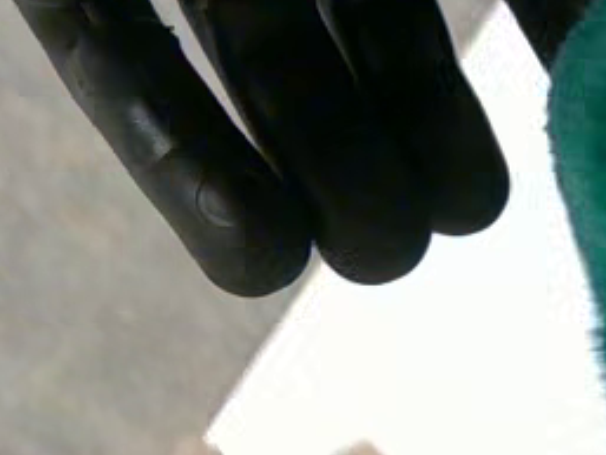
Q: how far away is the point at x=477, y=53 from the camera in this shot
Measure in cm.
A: From the viewpoint of this photo, the point at x=477, y=53 is 69.6 centimetres away.
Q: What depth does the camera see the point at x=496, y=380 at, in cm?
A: In camera coordinates, the point at x=496, y=380 has a depth of 44.8 centimetres.
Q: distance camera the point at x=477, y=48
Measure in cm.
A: The camera sees the point at x=477, y=48 at a depth of 69.9 centimetres.
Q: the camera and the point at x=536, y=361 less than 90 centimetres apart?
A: yes
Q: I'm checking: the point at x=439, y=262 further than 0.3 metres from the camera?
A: yes
